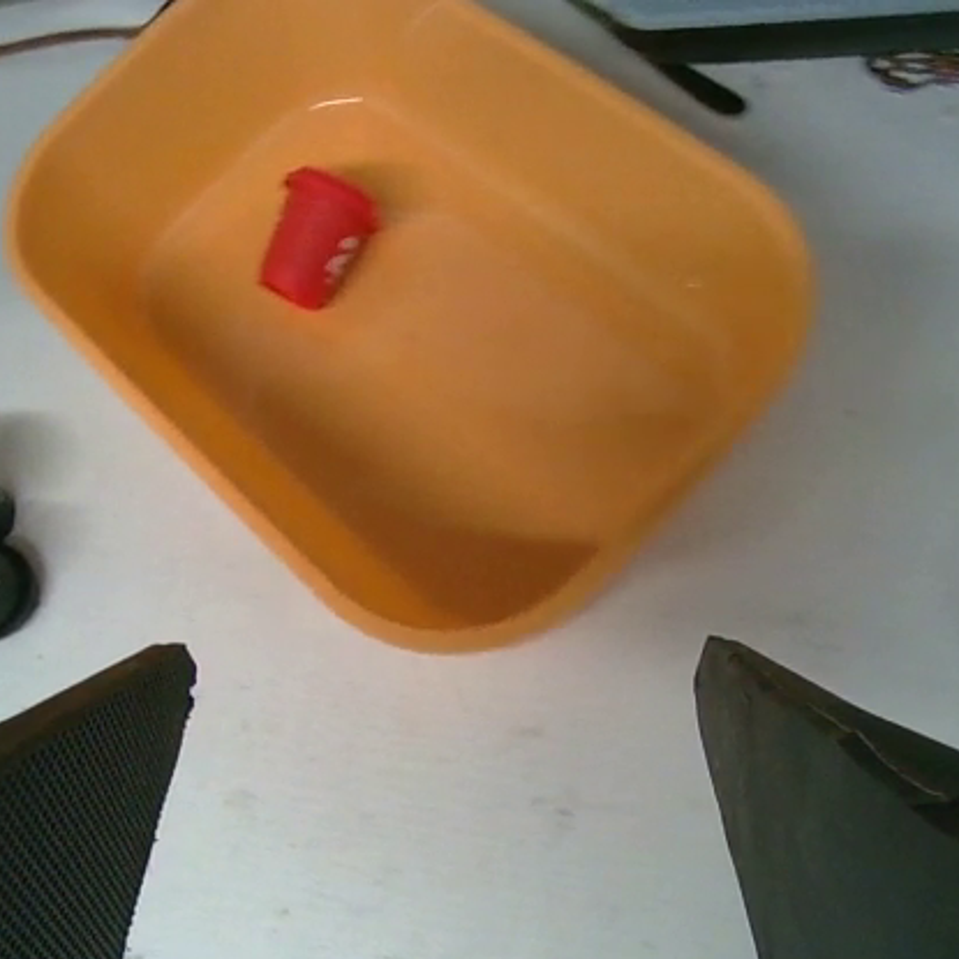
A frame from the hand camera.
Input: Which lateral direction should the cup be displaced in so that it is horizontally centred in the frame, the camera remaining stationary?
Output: right
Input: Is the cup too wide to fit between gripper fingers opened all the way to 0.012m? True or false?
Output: true
